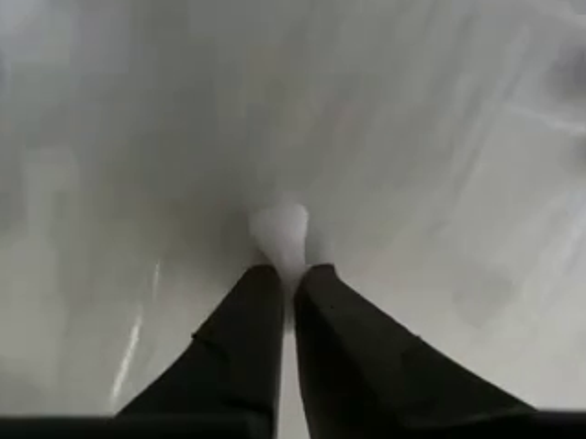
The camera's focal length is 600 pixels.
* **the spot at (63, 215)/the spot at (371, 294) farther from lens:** spot at (371, 294)
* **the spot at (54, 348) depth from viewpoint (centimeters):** 10.8
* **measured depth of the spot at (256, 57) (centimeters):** 9.2
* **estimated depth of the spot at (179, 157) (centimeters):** 9.7
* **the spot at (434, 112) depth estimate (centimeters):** 10.3
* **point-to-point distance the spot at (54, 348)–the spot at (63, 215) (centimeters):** 2.7
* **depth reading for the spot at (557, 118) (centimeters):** 10.9
